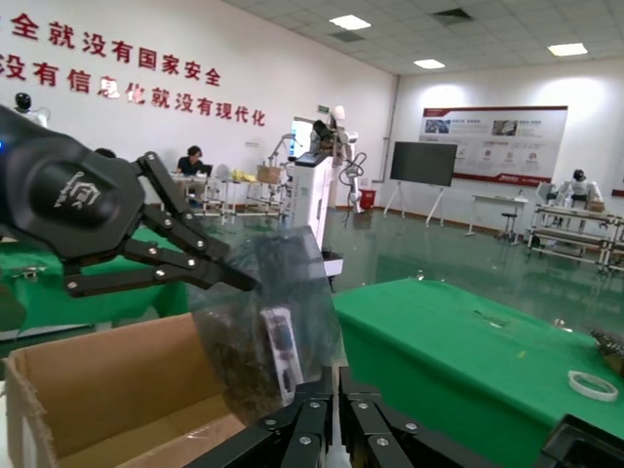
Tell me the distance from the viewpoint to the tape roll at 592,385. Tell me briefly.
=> Around 0.86 meters.
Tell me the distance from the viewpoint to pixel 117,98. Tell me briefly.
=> Around 5.27 meters.
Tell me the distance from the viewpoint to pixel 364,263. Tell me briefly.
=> Around 4.40 meters.
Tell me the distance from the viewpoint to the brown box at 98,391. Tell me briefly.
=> Around 0.50 meters.
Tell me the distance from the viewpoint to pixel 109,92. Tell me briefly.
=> Around 5.19 meters.
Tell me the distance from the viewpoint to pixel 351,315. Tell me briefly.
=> Around 1.12 meters.
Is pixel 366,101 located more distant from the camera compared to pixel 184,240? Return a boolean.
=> True
